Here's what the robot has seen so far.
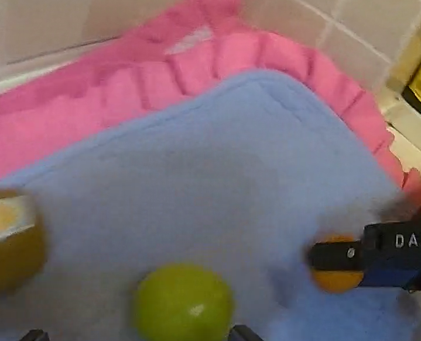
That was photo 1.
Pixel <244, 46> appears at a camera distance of 17.0 inches.
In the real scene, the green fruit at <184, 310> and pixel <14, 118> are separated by 6.9 inches, point to point.
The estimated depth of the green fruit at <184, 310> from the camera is 7.4 inches.
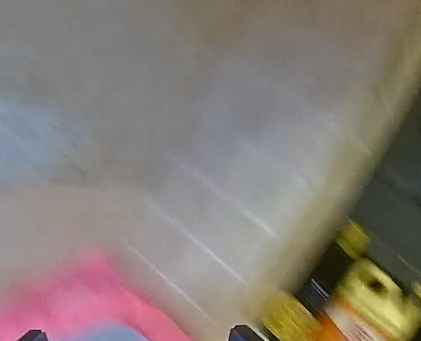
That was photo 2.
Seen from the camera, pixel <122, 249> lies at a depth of 24.3 inches.
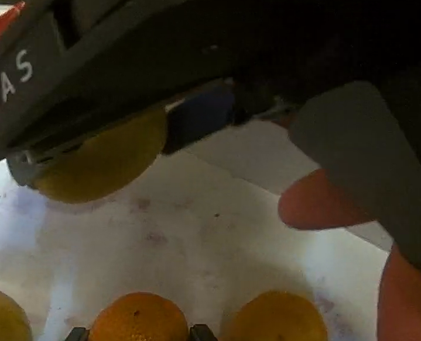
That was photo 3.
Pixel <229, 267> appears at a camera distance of 9.6 inches.
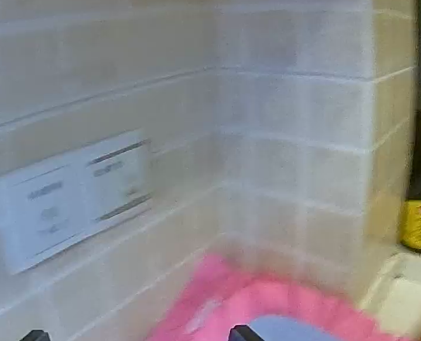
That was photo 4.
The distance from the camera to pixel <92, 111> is 15.4 inches.
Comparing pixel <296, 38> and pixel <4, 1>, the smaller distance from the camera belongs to pixel <4, 1>.
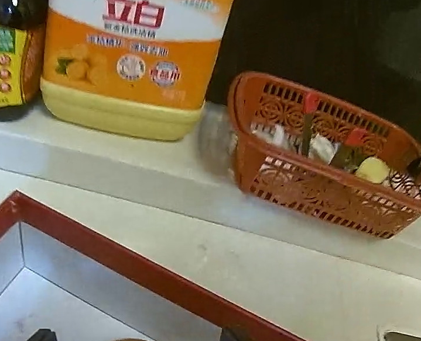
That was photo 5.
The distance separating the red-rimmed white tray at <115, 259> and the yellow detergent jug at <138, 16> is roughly 7.8 inches.
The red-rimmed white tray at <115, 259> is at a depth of 8.1 inches.
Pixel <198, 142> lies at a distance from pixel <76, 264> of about 8.7 inches.
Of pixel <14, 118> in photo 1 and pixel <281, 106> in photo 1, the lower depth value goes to pixel <14, 118> in photo 1.
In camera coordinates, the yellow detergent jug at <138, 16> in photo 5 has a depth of 12.6 inches.
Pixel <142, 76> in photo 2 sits 18.1 inches from the camera.
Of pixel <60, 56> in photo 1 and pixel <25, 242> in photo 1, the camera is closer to pixel <25, 242> in photo 1.
